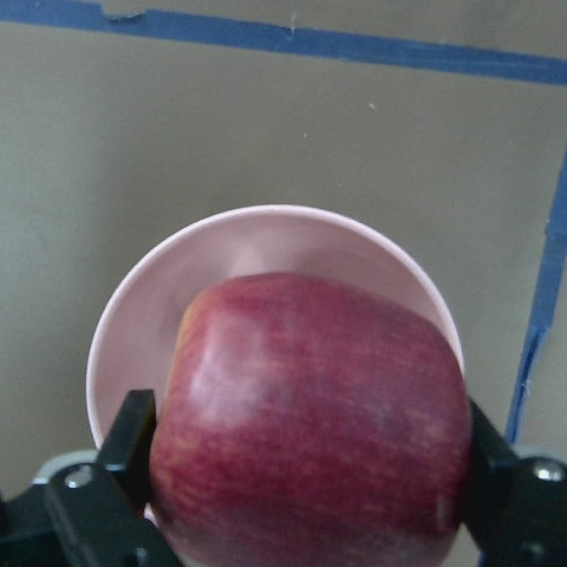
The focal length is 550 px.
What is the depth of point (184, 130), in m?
0.213
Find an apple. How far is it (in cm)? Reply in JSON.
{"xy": [311, 442], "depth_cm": 11.1}
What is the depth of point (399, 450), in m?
0.113
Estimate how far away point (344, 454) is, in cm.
11.1
